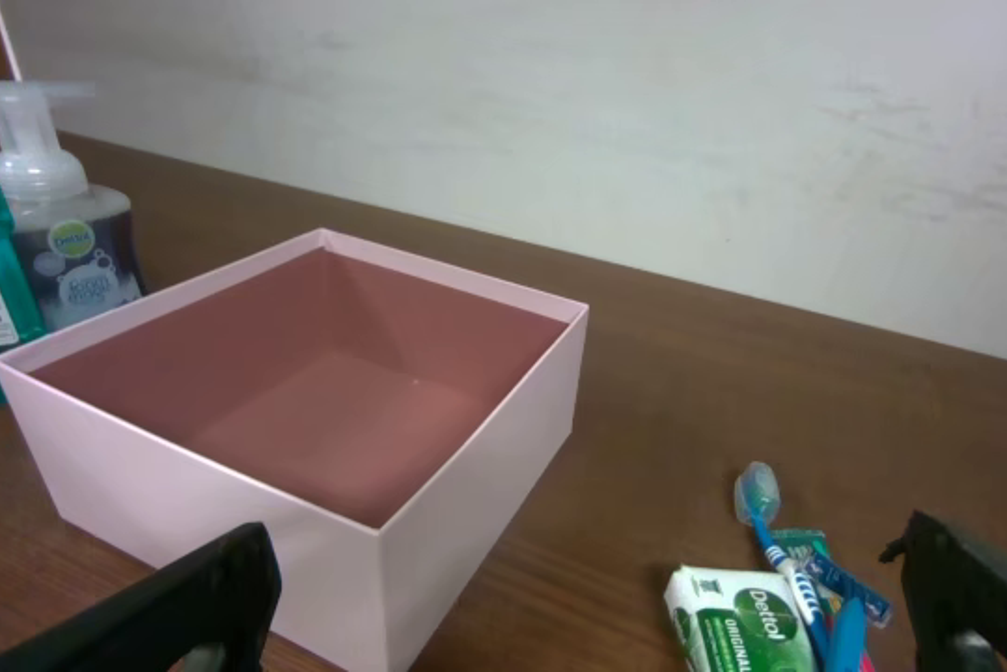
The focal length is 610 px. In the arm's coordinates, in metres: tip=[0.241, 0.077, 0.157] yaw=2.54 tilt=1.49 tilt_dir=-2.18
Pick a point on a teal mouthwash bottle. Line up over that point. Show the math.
Teal mouthwash bottle: at (6, 310)
Spot straight below the gripper: below the image
Gap right in the image: about -0.312 m
Gap up in the image: about 0.235 m
Image right, in the arm's axes = (cos(yaw), sin(yaw)) = (cos(2.54), sin(2.54)) = (-0.824, 0.566)
Image up, in the arm's axes = (-sin(yaw), cos(yaw)) = (-0.566, -0.824)
Move = gap right * image right + gap up * image up = -0.312 * (-0.824, 0.566) + 0.235 * (-0.566, -0.824) = (0.124, -0.370) m
Goal = tip + move = (0.241, 0.077) + (0.124, -0.370) = (0.365, -0.293) m
Length of the move = sqrt(0.124^2 + (-0.370)^2) = 0.390 m
Lined up already (within 0.02 m)? 0.390 >= 0.02, so no
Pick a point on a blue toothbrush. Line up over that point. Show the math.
Blue toothbrush: at (756, 488)
Spot straight below the gripper: below the image
Gap right in the image: about 0.118 m
Gap up in the image: about 0.184 m
Image right, in the arm's axes = (cos(yaw), sin(yaw)) = (cos(2.54), sin(2.54)) = (-0.824, 0.566)
Image up, in the arm's axes = (-sin(yaw), cos(yaw)) = (-0.566, -0.824)
Move = gap right * image right + gap up * image up = 0.118 * (-0.824, 0.566) + 0.184 * (-0.566, -0.824) = (-0.201, -0.085) m
Goal = tip + move = (0.241, 0.077) + (-0.201, -0.085) = (0.040, -0.008) m
Length of the move = sqrt((-0.201)^2 + (-0.085)^2) = 0.218 m
Lined up already (within 0.02 m)? 0.218 >= 0.02, so no
